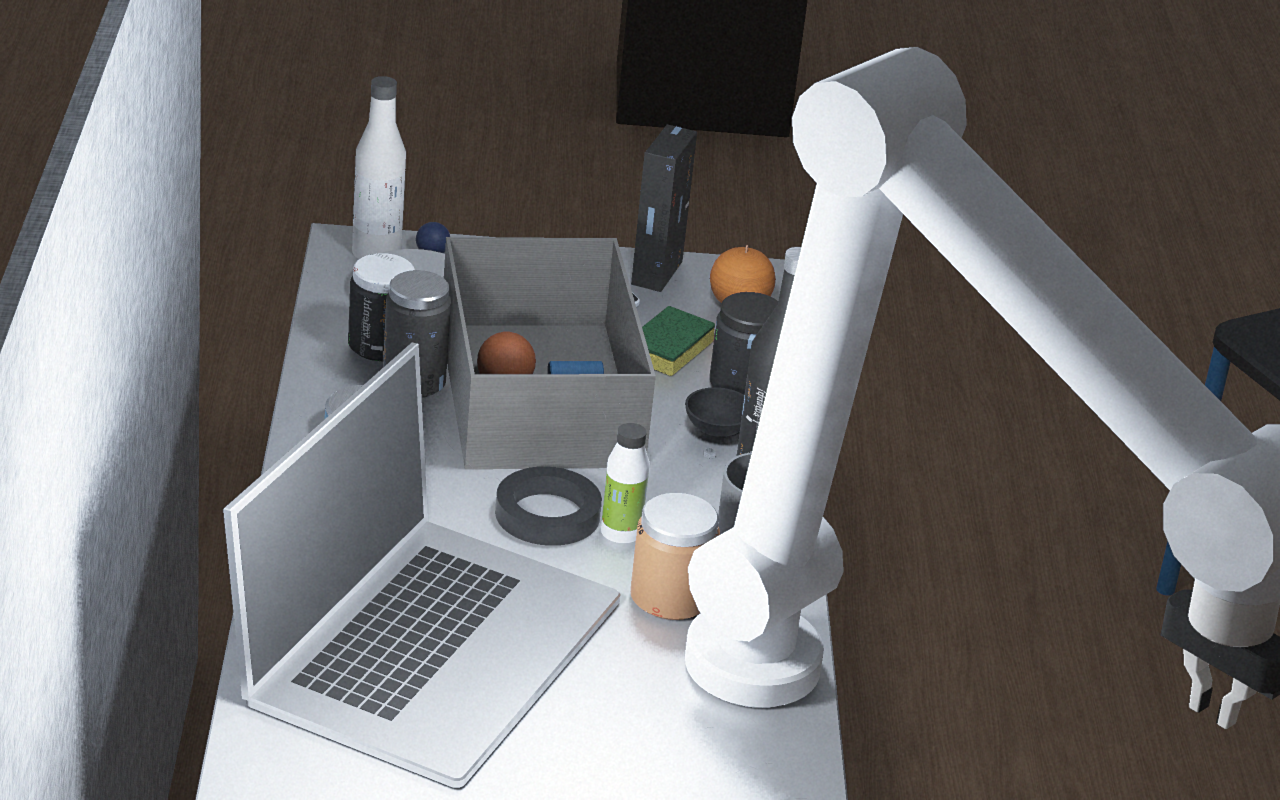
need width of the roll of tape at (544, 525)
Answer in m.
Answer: About 0.11 metres, judging by the image.
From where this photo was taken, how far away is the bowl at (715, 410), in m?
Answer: The bowl at (715, 410) sits about 3.12 metres away.
